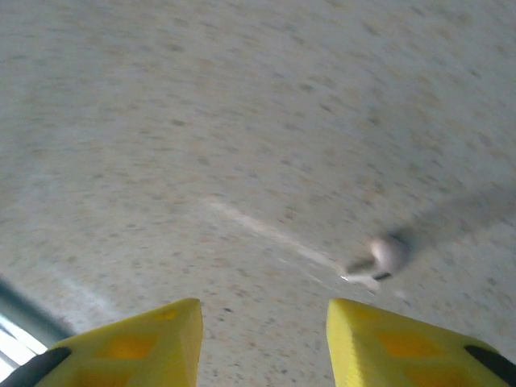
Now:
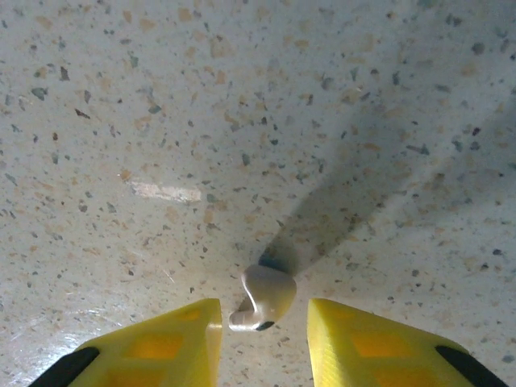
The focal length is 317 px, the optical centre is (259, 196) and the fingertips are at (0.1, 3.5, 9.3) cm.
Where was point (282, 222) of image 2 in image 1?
[417, 214]
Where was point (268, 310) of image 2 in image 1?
[387, 266]
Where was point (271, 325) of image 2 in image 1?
[388, 275]
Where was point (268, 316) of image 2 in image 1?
[386, 269]
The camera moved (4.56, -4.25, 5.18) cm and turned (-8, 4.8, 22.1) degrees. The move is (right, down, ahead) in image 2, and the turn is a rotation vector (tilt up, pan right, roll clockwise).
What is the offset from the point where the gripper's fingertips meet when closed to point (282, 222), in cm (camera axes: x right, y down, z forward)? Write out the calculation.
In image 1: (417, 214)
Lens distortion: small
Without the rotation = (417, 214) rotated by (8, -4.8, -22.1) degrees = (375, 116)
Shift in y = 116 - 222 = -106 px
Pixels from centre = 116 - 196 = -80 px
Depth = (focal length * move down - pixels from centre * move ahead) / shift = (317 * (-4.25) - (-80) * 5.18) / (-106) = (-1347.25 - (-414.4)) / (-106) = -932.85 / (-106) = 8.8 cm
Right of the camera = (x - centre x) * depth / focal length = (282 - 259) * 8.8 / 317 = 0.6 cm
Down from the camera = (y - centre y) * depth / focal length = (222 - 196) * 8.8 / 317 = 0.7 cm
Offset = (right, down, depth) - fingertips = (0.6, 0.7, 8.8) - (0.1, 3.5, 9.3) = (0.5, -2.8, -0.5) cm
Between the fingers? no
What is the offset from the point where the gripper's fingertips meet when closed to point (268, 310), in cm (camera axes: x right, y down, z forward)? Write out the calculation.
In image 1: (387, 266)
Lens distortion: small
Without the rotation = (387, 266) rotated by (8, -4.8, -22.1) degrees = (364, 174)
Shift in y = 174 - 310 = -136 px
Pixels from centre = 174 - 196 = -22 px
Depth = (focal length * move down - pixels from centre * move ahead) / shift = (317 * (-4.25) - (-22) * 5.18) / (-136) = (-1347.25 - (-113.96)) / (-136) = -1233.29 / (-136) = 9.1 cm
Right of the camera = (x - centre x) * depth / focal length = (268 - 259) * 9.1 / 317 = 0.3 cm
Down from the camera = (y - centre y) * depth / focal length = (310 - 196) * 9.1 / 317 = 3.3 cm
Offset = (right, down, depth) - fingertips = (0.3, 3.3, 9.1) - (0.1, 3.5, 9.3) = (0.2, -0.2, -0.2) cm
Between the fingers? yes
